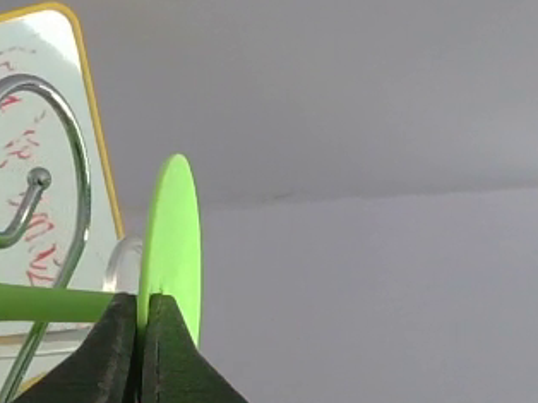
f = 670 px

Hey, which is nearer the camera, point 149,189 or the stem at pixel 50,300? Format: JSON {"estimate": "stem at pixel 50,300"}
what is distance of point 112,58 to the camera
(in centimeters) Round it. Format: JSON {"estimate_cm": 65}
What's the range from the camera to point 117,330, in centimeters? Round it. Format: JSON {"estimate_cm": 11}
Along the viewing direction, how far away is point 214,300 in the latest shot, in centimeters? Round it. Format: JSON {"estimate_cm": 103}
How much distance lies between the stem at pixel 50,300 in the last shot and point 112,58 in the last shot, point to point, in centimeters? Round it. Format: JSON {"estimate_cm": 53}
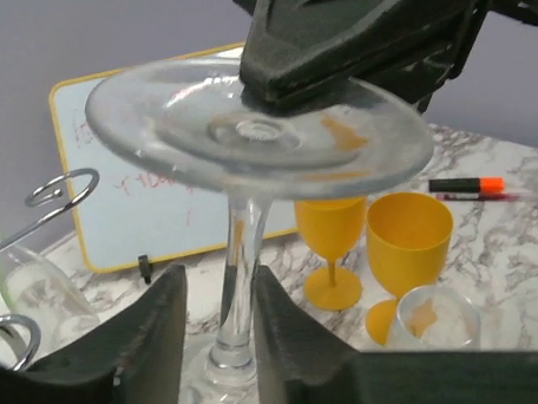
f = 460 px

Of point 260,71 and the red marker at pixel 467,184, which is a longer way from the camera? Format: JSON {"estimate": "red marker at pixel 467,184"}
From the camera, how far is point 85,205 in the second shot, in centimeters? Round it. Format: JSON {"estimate_cm": 65}
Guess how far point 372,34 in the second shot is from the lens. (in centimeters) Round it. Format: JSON {"estimate_cm": 12}
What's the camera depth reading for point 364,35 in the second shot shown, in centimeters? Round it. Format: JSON {"estimate_cm": 12}
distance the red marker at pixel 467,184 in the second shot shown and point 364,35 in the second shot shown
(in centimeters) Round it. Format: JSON {"estimate_cm": 67}
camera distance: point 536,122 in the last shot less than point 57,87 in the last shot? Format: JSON {"estimate": false}
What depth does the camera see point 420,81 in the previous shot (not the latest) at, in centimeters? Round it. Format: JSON {"estimate_cm": 72}
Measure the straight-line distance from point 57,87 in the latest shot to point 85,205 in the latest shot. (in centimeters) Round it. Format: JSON {"estimate_cm": 17}
